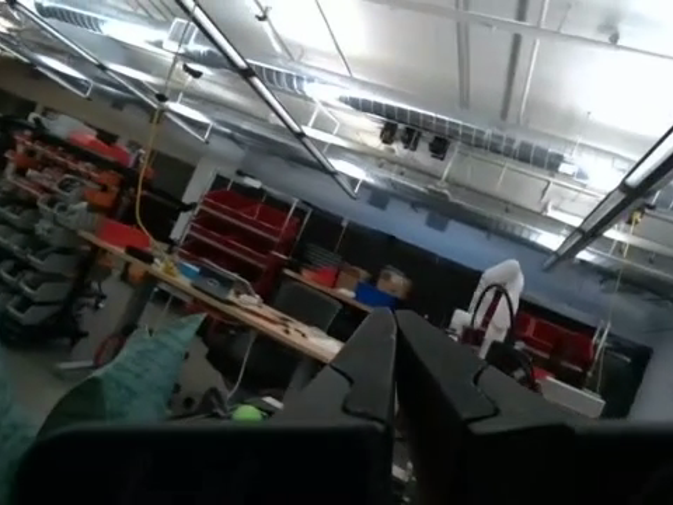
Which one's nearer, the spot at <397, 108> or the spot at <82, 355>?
The spot at <82, 355>.
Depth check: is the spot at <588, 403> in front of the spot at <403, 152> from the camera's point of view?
Yep.
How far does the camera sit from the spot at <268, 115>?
17.0 ft.
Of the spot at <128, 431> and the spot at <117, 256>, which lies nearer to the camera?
The spot at <128, 431>.
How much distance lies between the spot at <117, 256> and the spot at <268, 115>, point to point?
9.5 ft.
